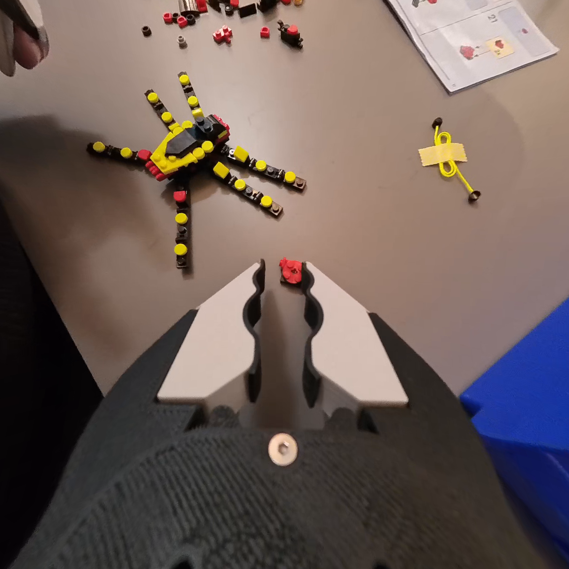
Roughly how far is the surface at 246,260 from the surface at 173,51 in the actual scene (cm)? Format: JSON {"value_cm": 21.0}
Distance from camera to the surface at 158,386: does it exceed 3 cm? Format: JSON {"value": true}
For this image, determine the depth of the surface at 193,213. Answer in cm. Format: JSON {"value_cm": 18.1}
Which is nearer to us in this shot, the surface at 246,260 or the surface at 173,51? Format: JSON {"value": "surface at 246,260"}
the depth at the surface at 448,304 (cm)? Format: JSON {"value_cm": 16.2}
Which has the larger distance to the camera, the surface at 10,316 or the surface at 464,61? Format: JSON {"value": "surface at 464,61"}
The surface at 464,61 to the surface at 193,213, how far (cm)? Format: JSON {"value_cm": 25.9}
